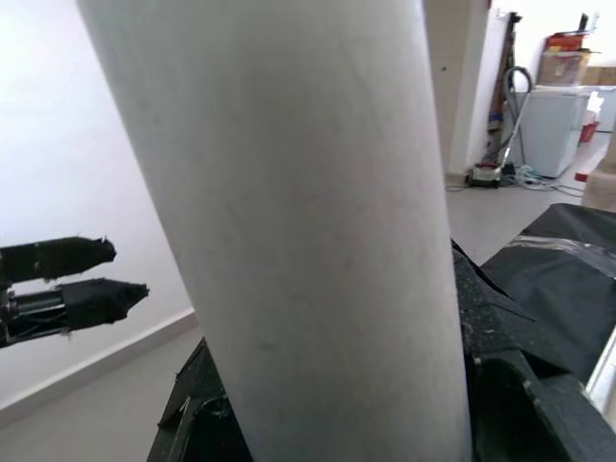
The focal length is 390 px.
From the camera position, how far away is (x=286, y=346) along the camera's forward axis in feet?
0.190

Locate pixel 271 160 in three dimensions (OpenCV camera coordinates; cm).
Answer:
(-0.4, -0.9, 5.1)

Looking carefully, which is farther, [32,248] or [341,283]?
[32,248]

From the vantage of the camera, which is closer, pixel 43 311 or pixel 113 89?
pixel 113 89

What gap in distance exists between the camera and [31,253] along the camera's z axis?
10.36 inches

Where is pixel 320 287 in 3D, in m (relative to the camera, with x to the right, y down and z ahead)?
(0.002, 0.008, 0.056)

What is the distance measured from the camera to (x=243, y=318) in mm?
59

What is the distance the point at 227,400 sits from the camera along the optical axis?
0.062 m

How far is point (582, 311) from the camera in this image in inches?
14.85

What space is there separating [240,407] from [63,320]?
21.7 cm

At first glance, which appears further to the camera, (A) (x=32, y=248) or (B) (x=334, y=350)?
(A) (x=32, y=248)

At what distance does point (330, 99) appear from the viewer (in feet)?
0.163

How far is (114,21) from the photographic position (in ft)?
0.161

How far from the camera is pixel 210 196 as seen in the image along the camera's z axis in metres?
0.053

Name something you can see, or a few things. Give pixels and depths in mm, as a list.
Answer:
- leg [288, 193]: 52 mm

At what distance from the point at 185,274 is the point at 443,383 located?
0.139 ft
